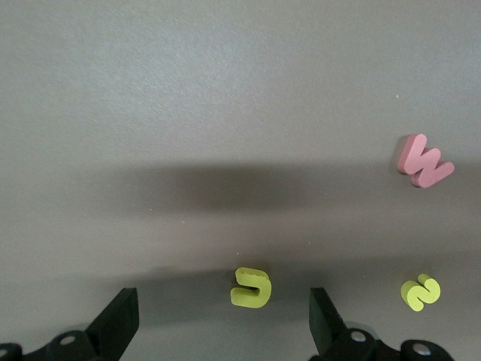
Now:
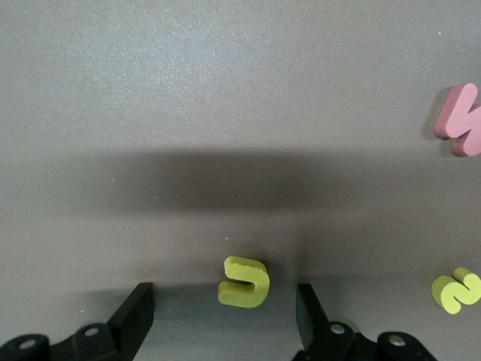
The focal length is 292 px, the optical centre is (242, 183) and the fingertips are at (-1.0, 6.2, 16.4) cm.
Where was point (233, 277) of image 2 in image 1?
[243, 283]
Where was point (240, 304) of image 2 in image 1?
[248, 305]
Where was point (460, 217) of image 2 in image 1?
[420, 234]
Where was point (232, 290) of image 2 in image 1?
[242, 294]
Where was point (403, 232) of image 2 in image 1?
[376, 245]
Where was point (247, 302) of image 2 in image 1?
[254, 303]
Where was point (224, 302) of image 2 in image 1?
[235, 304]
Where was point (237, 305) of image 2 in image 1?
[246, 306]
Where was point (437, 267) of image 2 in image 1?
[405, 273]
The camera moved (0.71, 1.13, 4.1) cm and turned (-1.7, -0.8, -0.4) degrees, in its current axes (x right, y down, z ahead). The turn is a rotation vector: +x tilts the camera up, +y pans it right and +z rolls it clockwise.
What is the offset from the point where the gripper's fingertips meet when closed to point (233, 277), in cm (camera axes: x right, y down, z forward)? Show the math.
In image 1: (243, 283)
Lens distortion: small
Corrected for the turn = (243, 283) rotated by (1.7, 0.8, 0.4) degrees = (246, 273)
Disparity in x = 246 - 233 = 13 px
Pixels from centre = 246 - 242 = 4 px
Depth = (focal length * move right - pixels from centre * move ahead) / disparity = (292 * 0.71 - 4 * 4.1) / 13 = (207.32 - 16.4) / 13 = 190.92 / 13 = 14.7 cm
Right of the camera = (x - centre x) * depth / focal length = (233 - 242) * 14.7 / 292 = -0.5 cm
Down from the camera = (y - centre y) * depth / focal length = (277 - 183) * 14.7 / 292 = 4.7 cm
From the fingertips = (right, down, depth) - fingertips = (-0.5, 4.7, 14.7) - (-1.0, 6.2, 16.4) = (0.5, -1.5, -1.7) cm
Would closing now pinch that exact spot? maybe
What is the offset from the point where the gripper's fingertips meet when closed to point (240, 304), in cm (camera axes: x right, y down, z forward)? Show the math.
In image 1: (248, 305)
Lens distortion: small
Corrected for the turn = (248, 305) rotated by (1.7, 0.8, 0.4) degrees = (251, 295)
Disparity in x = 251 - 240 = 11 px
Pixels from centre = 251 - 242 = 9 px
Depth = (focal length * move right - pixels from centre * move ahead) / disparity = (292 * 0.71 - 9 * 4.1) / 11 = (207.32 - 36.9) / 11 = 170.42 / 11 = 15.5 cm
Right of the camera = (x - centre x) * depth / focal length = (240 - 242) * 15.5 / 292 = -0.1 cm
Down from the camera = (y - centre y) * depth / focal length = (304 - 183) * 15.5 / 292 = 6.4 cm
From the fingertips = (right, down, depth) - fingertips = (-0.1, 6.4, 15.5) - (-1.0, 6.2, 16.4) = (0.9, 0.2, -0.9) cm
Would closing now pinch that exact spot? yes
